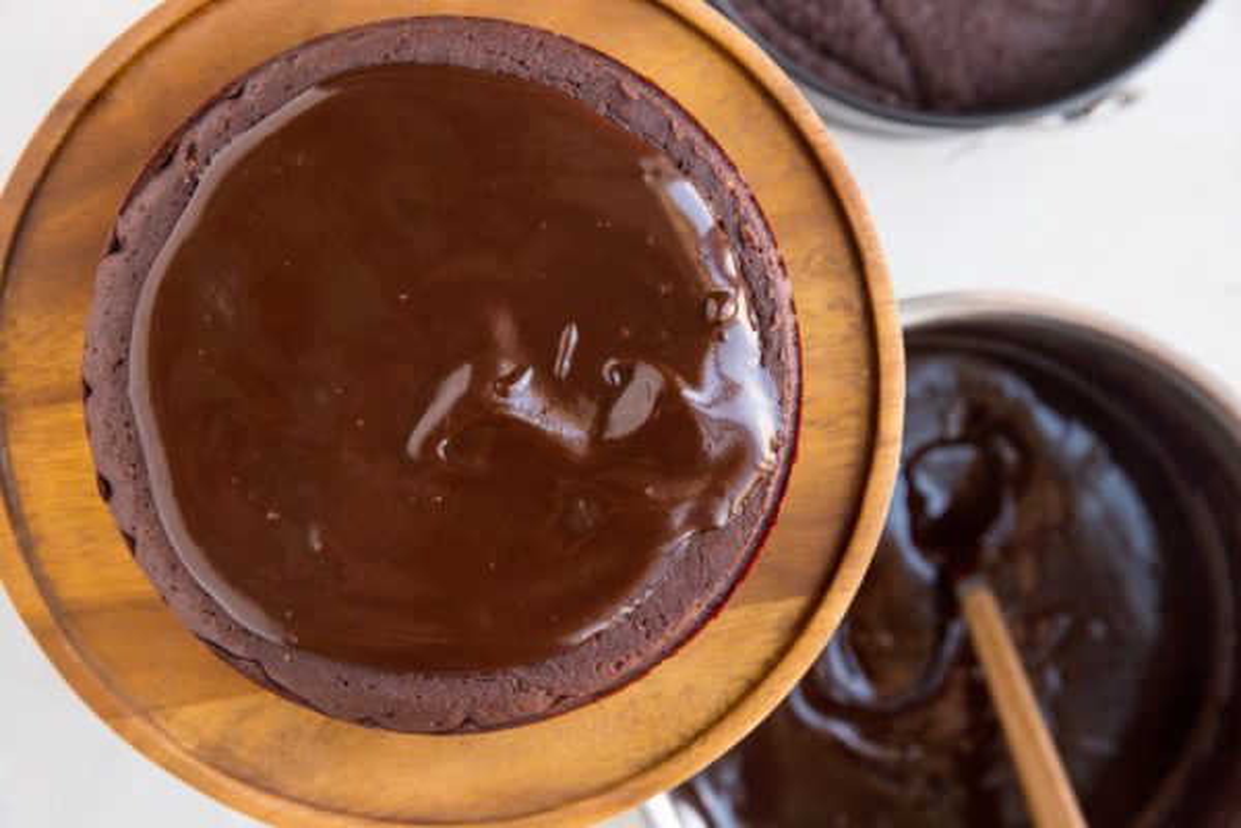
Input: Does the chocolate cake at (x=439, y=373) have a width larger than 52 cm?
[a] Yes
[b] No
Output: [b]
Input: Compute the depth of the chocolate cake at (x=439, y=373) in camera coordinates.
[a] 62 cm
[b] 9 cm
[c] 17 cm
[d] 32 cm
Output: [a]
